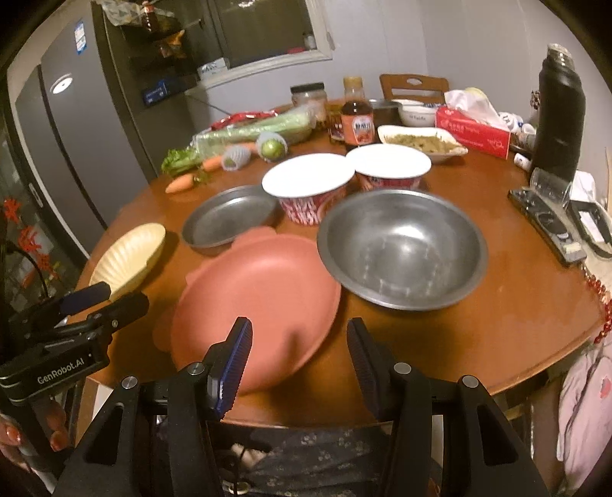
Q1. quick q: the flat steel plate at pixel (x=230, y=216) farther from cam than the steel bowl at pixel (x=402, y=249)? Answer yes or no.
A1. yes

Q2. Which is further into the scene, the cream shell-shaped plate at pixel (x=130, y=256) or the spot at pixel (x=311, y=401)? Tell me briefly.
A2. Farther: the cream shell-shaped plate at pixel (x=130, y=256)

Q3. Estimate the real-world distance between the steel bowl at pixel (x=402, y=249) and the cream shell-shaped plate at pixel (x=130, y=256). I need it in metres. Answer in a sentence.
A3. They're about 0.379 m apart.

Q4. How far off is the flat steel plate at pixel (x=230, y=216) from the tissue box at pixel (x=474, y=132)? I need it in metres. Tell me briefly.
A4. Straight line: 0.508 m.

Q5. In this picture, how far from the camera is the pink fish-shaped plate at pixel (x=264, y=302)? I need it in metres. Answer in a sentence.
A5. It's 0.202 m away.

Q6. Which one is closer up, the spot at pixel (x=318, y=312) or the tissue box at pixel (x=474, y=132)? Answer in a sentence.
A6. The spot at pixel (x=318, y=312) sits closer.

